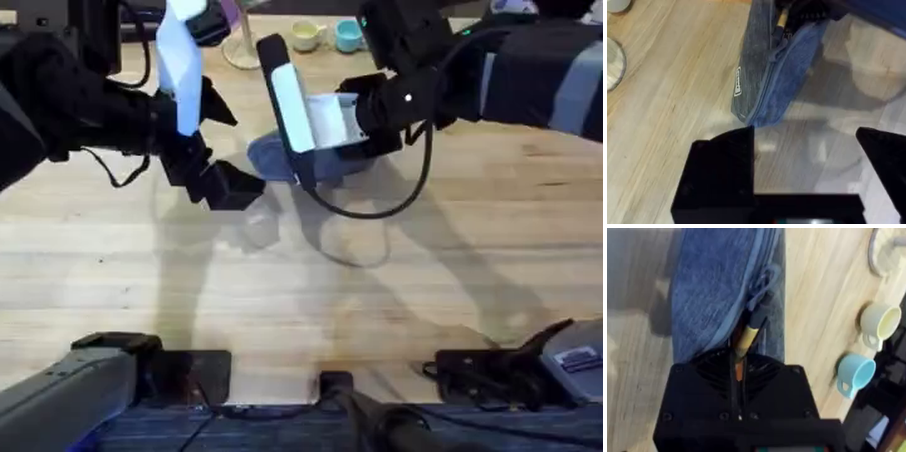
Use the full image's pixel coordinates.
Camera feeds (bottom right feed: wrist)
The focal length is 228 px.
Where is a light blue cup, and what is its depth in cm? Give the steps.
Pixel: (855, 374)
Endpoints: (841, 393), (863, 355)
Span in pixels = sqrt((863 - 841)^2 + (393 - 355)^2) = 44 px
Physical span: about 7.3 cm
Distance from the camera = focal length * physical span / span in pixels = 228 * 7.3 / 44 = 37.8 cm
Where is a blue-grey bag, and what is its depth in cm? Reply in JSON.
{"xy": [715, 284], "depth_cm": 17.5}
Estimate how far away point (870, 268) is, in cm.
34.2
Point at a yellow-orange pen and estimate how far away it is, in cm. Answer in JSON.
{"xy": [746, 339], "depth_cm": 17.7}
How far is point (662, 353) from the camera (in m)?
0.236
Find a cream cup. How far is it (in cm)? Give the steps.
Pixel: (880, 324)
Endpoints: (865, 344), (888, 305)
Span in pixels = sqrt((888 - 865)^2 + (344 - 305)^2) = 45 px
Physical span: about 7.4 cm
Distance from the camera = focal length * physical span / span in pixels = 228 * 7.4 / 45 = 37.5 cm
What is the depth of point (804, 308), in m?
0.308
